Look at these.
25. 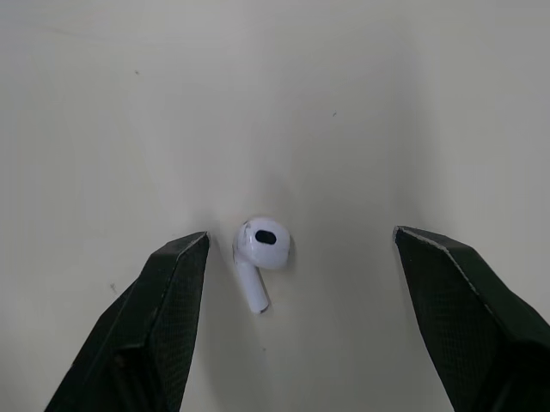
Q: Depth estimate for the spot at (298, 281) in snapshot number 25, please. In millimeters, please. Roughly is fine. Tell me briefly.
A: Roughly 106 mm.
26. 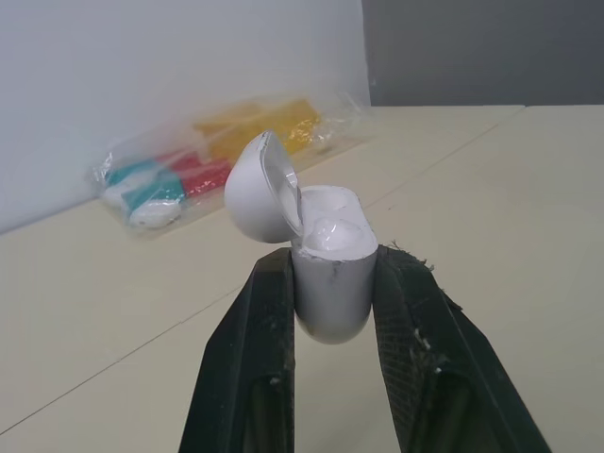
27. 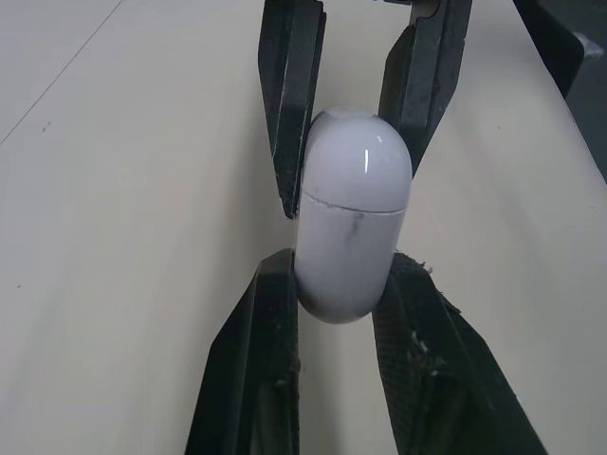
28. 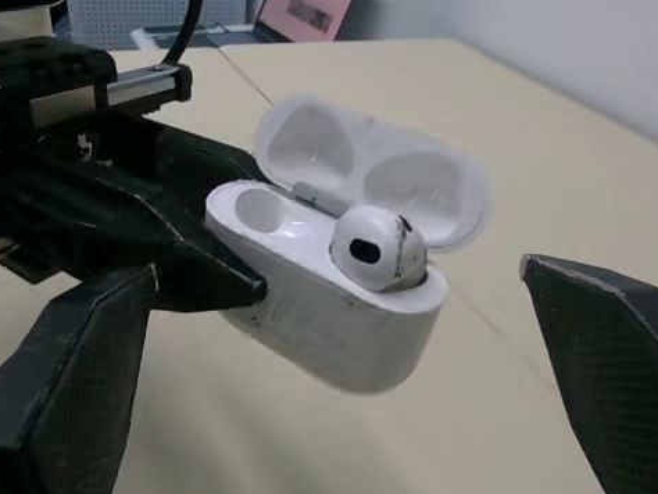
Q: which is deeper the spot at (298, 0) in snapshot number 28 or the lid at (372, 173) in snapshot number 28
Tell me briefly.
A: It's the spot at (298, 0) in snapshot number 28.
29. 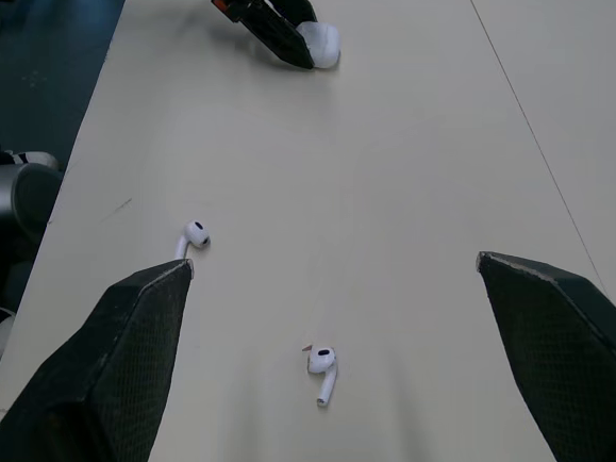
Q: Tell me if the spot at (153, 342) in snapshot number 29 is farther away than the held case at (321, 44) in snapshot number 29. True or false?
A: False
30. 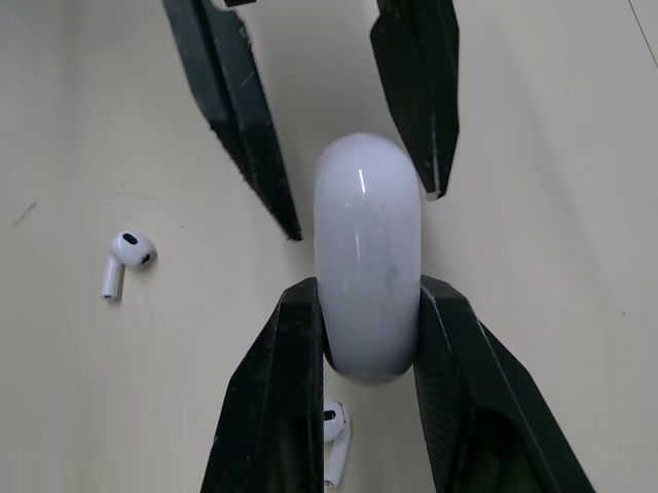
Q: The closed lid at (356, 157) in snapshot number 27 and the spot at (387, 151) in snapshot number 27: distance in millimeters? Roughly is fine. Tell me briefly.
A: That's roughly 6 mm.
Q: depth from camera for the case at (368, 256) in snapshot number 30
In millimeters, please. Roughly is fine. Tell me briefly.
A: Close to 74 mm.
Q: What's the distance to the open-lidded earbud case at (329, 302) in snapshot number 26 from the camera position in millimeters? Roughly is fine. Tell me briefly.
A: 83 mm from the camera.
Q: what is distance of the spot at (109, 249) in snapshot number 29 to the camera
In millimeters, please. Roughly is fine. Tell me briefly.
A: Estimated at 255 mm.
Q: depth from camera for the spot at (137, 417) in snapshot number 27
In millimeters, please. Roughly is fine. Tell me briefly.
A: Somewhere near 145 mm.
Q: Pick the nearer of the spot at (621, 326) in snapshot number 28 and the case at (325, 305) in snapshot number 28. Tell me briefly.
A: I'd say the spot at (621, 326) in snapshot number 28.
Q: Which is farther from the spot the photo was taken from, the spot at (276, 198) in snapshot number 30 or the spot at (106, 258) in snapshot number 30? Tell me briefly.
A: The spot at (106, 258) in snapshot number 30 is more distant.
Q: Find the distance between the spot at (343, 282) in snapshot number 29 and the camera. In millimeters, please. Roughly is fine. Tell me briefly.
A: Its depth is about 266 mm.
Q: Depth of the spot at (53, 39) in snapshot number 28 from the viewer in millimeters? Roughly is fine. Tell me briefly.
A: Somewhere near 142 mm.
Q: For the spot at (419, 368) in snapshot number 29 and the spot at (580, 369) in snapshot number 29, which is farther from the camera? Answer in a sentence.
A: The spot at (419, 368) in snapshot number 29 is the more distant one.
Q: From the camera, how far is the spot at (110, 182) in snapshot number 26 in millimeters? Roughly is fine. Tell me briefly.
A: About 513 mm.
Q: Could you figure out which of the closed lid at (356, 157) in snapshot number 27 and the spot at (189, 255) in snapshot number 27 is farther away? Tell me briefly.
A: The spot at (189, 255) in snapshot number 27 is further.
